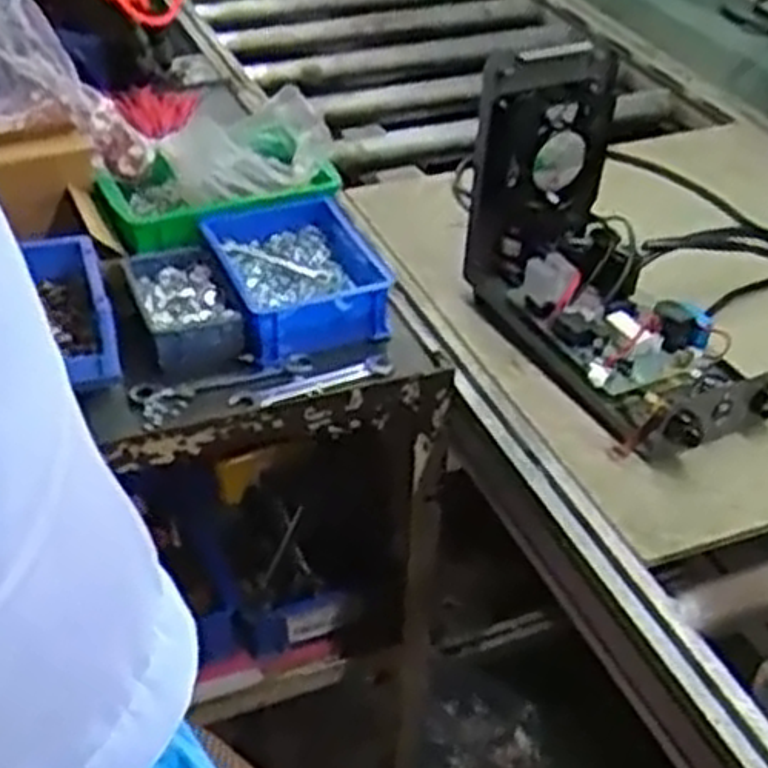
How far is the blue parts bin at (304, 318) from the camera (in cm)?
110.9
